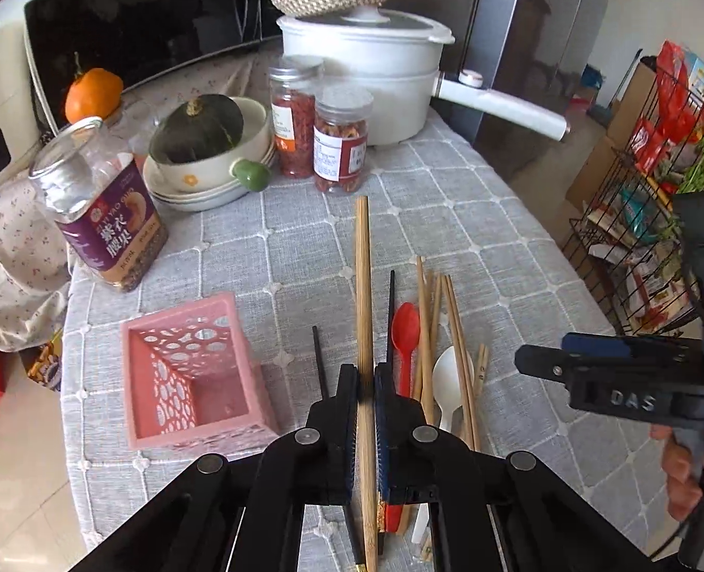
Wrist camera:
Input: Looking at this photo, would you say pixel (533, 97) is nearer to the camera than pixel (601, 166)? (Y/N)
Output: Y
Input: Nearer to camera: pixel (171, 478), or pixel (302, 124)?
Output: pixel (171, 478)
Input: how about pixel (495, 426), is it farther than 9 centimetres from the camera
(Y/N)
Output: Y
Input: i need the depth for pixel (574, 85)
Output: 80.9 centimetres
